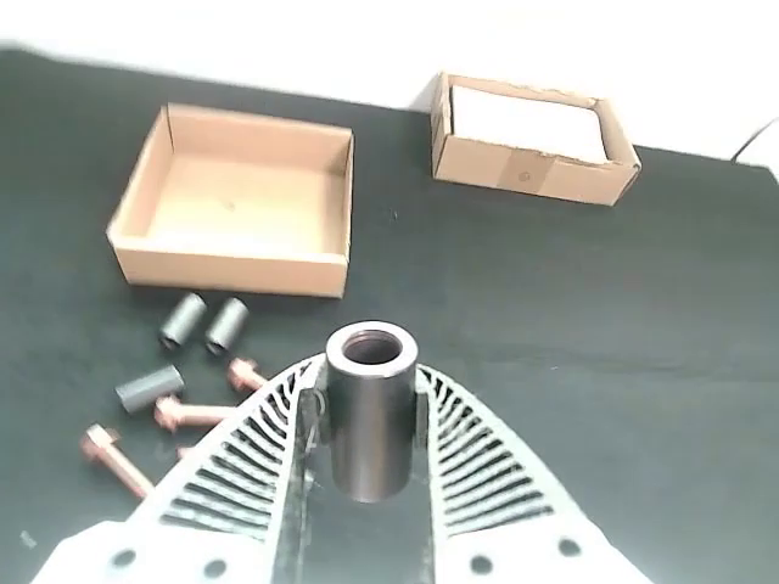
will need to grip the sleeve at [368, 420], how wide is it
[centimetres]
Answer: About 2.0 cm, judging by the image.
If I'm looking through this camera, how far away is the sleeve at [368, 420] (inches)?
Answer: 4.7 in, roughly.
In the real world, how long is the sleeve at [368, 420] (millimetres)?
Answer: I'd guess 44 mm.
